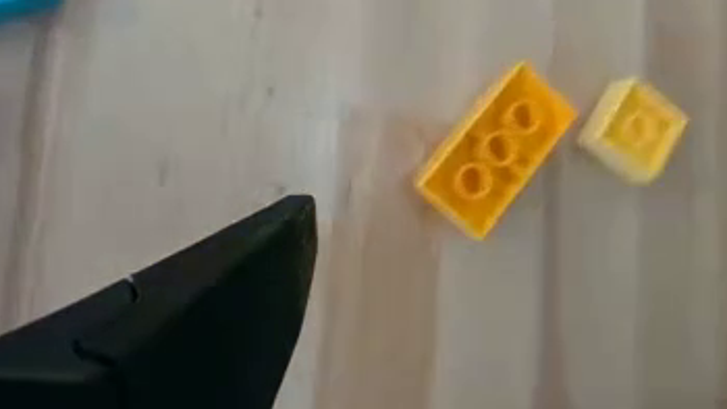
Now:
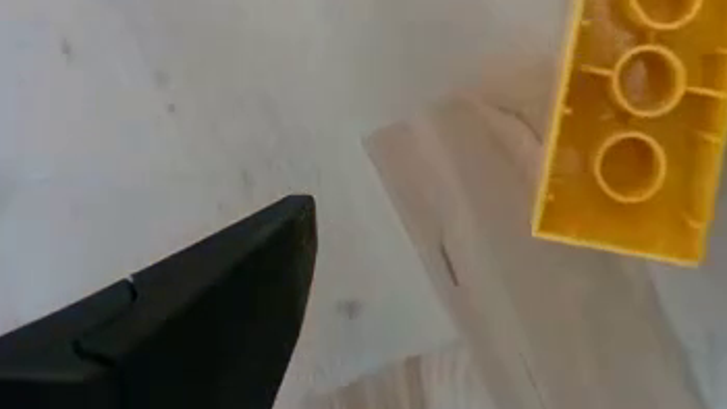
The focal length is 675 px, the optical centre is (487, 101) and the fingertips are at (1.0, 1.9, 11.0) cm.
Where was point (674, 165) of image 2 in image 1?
[492, 191]
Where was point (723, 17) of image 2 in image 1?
[540, 142]
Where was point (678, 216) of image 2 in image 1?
[483, 214]
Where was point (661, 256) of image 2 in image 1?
[466, 227]
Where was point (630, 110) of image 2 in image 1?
[487, 156]
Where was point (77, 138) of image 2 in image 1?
[190, 13]
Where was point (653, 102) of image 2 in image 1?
[498, 159]
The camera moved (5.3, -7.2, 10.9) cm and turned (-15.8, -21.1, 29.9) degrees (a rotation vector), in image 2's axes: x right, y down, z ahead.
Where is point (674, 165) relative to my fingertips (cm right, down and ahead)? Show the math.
Match in image 1: (492, 191)
Lens distortion: small
Without the rotation = (492, 191) rotated by (15.8, 21.1, -29.9) degrees = (742, -75)
Shift in y = -75 - 165 = -240 px
Pixels from centre = -75 - 101 = -176 px
Depth = (focal length × move down - pixels from centre × move ahead) / shift = (675 × (-7.2) - (-176) × 10.9) / (-240) = (-4860 - (-1918.4)) / (-240) = -2941.6 / (-240) = 12.3 cm
Right of the camera = (x - centre x) × depth / focal length = (674 - 487) × 12.3 / 675 = 3.4 cm
Down from the camera = (y - centre y) × depth / focal length = (165 - 101) × 12.3 / 675 = 1.2 cm
From the fingertips = (right, down, depth) - fingertips = (3.4, 1.2, 12.3) - (1.0, 1.9, 11.0) = (2.4, -0.7, 1.3) cm
Would closing now pinch that exact spot? maybe
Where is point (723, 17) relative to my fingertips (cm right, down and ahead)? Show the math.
Match in image 1: (540, 142)
Lens distortion: small
Without the rotation = (540, 142) rotated by (15.8, 21.1, -29.9) degrees = (769, -153)
Shift in y = -153 - 17 = -170 px
Pixels from centre = -153 - 101 = -254 px
Depth = (focal length × move down - pixels from centre × move ahead) / shift = (675 × (-7.2) - (-254) × 10.9) / (-170) = (-4860 - (-2768.6)) / (-170) = -2091.4 / (-170) = 12.3 cm
Right of the camera = (x - centre x) × depth / focal length = (723 - 487) × 12.3 / 675 = 4.3 cm
Down from the camera = (y - centre y) × depth / focal length = (17 - 101) × 12.3 / 675 = -1.5 cm
From the fingertips = (right, down, depth) - fingertips = (4.3, -1.5, 12.3) - (1.0, 1.9, 11.0) = (3.3, -3.4, 1.3) cm
Would closing now pinch that exact spot? no
